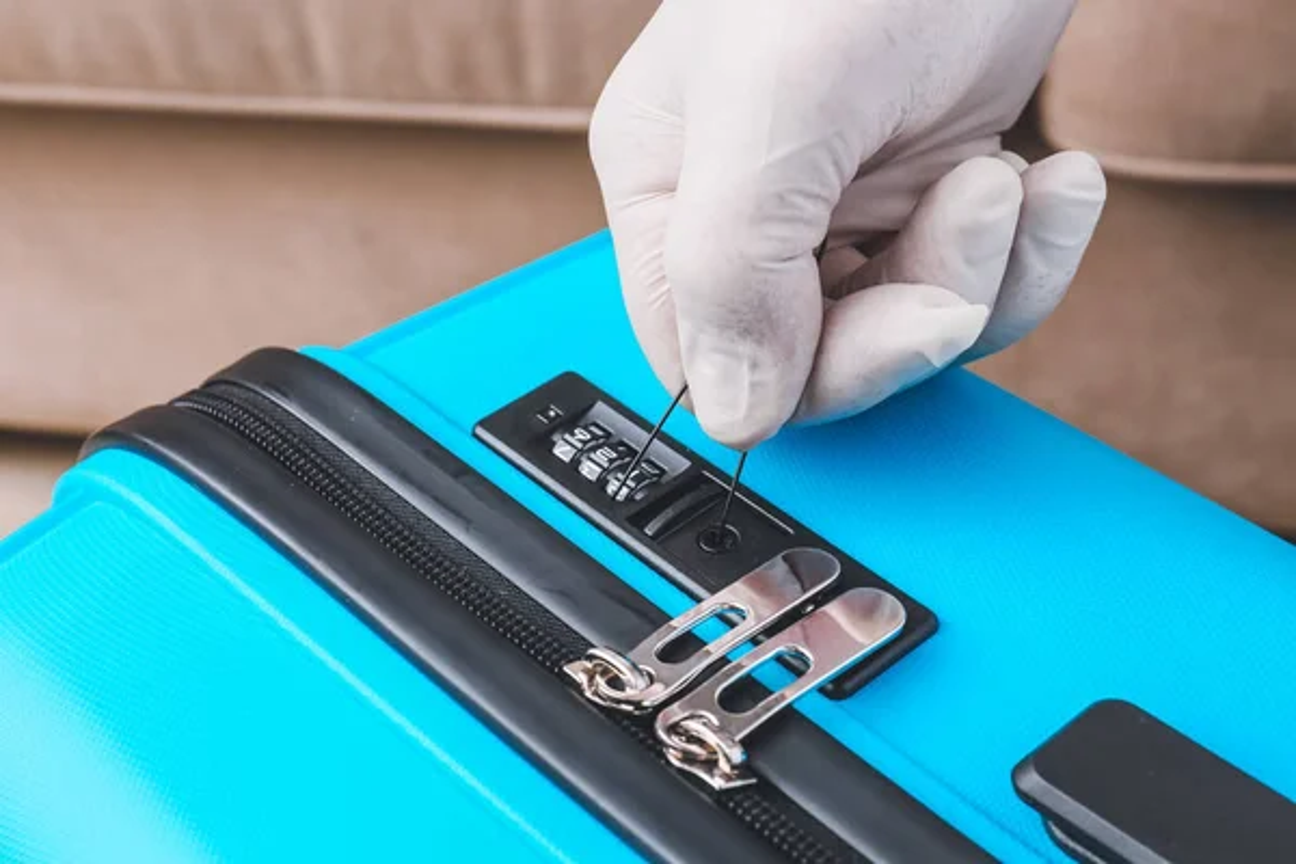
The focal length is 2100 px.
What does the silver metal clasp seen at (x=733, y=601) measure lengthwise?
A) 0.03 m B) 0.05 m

B

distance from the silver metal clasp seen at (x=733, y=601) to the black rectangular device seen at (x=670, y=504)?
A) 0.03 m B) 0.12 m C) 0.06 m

A

